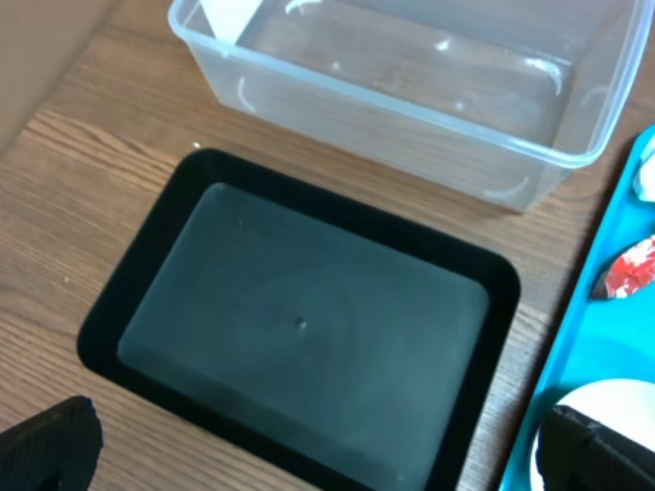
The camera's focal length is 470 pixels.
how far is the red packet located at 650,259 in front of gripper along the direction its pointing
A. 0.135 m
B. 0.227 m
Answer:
B. 0.227 m
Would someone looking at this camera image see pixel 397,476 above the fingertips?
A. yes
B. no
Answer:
B. no
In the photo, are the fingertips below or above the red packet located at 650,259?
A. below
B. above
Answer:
A. below
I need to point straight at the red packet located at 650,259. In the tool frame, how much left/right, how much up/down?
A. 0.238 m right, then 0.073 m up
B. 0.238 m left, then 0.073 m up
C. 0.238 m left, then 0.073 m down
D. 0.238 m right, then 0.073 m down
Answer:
D. 0.238 m right, then 0.073 m down
